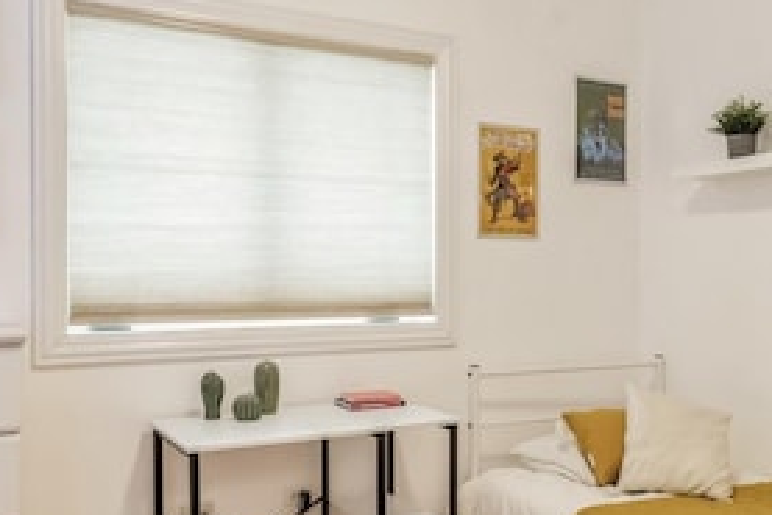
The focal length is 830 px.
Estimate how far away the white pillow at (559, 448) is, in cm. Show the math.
Endpoints: (554, 421), (596, 485)
Real size ~ 29.1 cm
Size in the image = sqrt((596 - 554)**2 + (485 - 421)**2) = 77 px
Distance = focal length * real size / size in the image = 830 * 29.1 / 77 = 313.7 cm
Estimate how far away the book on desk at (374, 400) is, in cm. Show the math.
Endpoints: (334, 402), (404, 398)
Real size ~ 25.0 cm
Size in the image = sqrt((404 - 334)**2 + (402 - 398)**2) = 70 px
Distance = focal length * real size / size in the image = 830 * 25.0 / 70 = 296.4 cm
